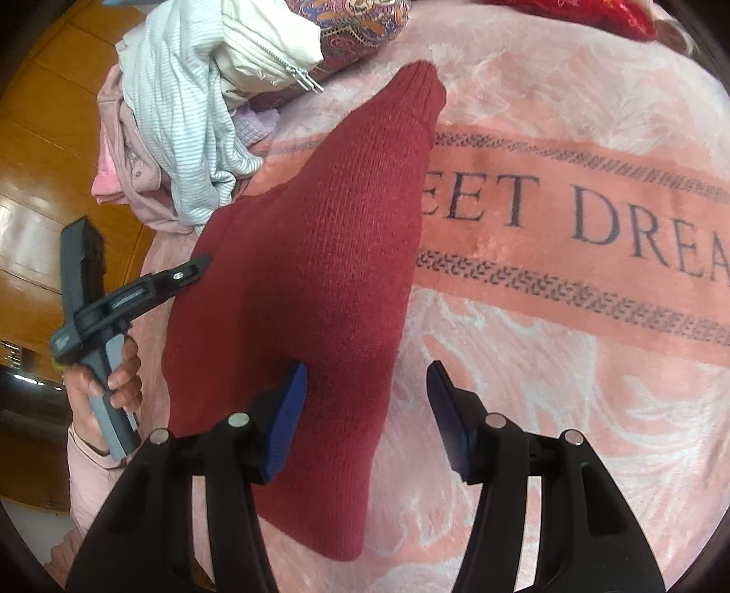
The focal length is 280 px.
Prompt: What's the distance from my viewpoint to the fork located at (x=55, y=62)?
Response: There isn't a fork in this view.

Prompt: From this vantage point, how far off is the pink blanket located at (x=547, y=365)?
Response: 12.6 centimetres.

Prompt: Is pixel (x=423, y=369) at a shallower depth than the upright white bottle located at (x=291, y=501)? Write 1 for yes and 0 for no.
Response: I'd need a view that shows the upright white bottle, and this one doesn't.

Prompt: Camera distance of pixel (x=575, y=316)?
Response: 12.2 centimetres.

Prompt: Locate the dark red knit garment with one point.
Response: (x=310, y=273)

